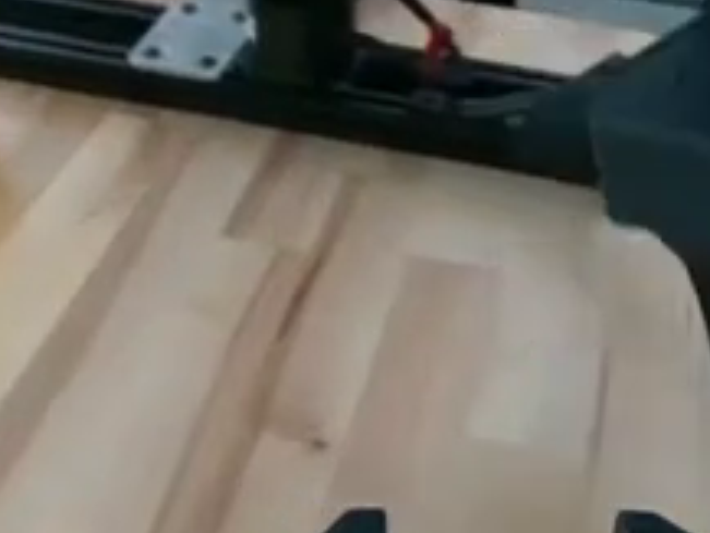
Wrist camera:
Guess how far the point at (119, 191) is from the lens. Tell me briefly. In this image, the depth of the point at (119, 191) is roughly 0.515 metres.
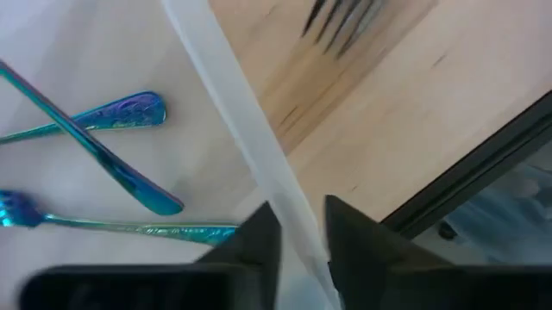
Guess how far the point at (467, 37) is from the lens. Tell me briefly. In this image, the depth of the point at (467, 37) is roughly 0.119 metres.
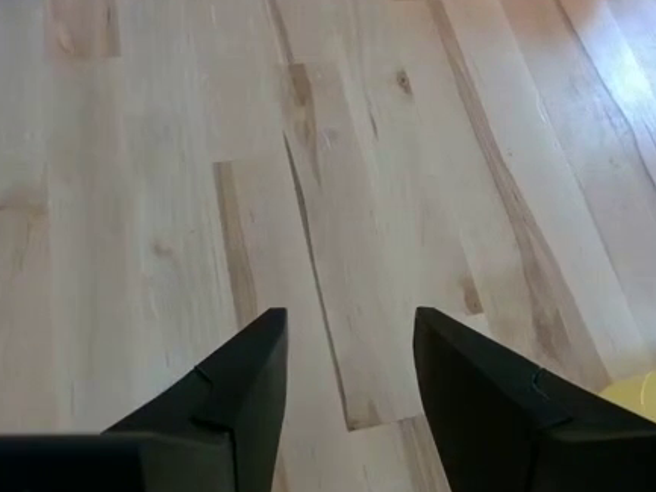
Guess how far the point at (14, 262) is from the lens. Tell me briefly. In this image, the depth of the point at (14, 262) is roughly 0.242 metres.
